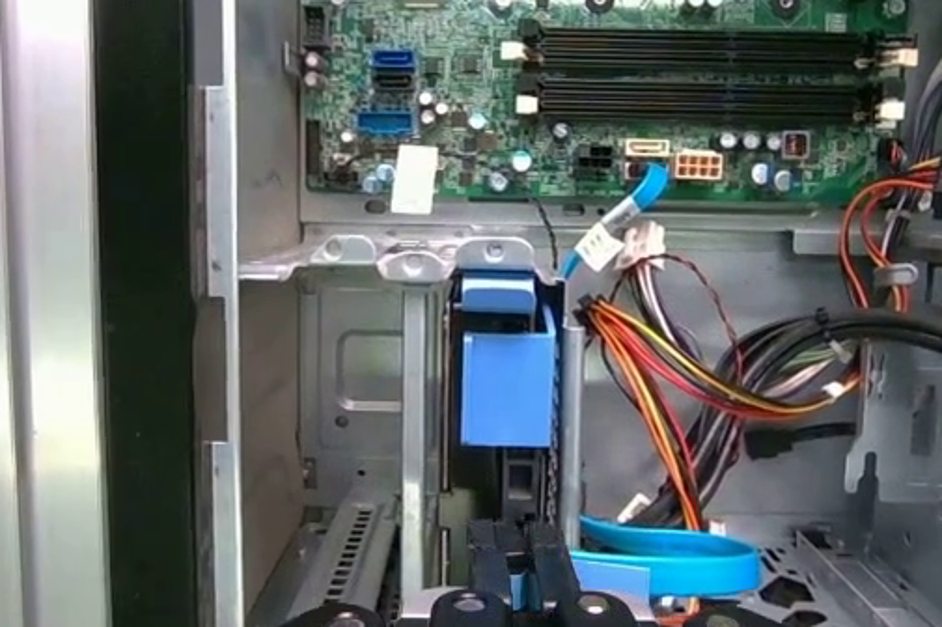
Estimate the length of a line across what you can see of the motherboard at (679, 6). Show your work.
Physical size ≈ 24.4 cm
Edge pixels: (303, 1), (908, 10)
Apparent size = sqrt((908 - 303)^2 + (10 - 1)^2) = 605 px
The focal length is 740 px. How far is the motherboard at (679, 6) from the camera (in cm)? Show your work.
Depth = focal length * physical size / apparent size = 740 * 24.4 / 605 = 29.8 cm
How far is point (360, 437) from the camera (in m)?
0.330
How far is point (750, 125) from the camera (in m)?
0.298
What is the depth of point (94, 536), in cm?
34.1
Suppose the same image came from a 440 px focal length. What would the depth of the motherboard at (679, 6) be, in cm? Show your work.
Depth = focal length * physical size / apparent size = 440 * 24.4 / 605 = 17.7 cm
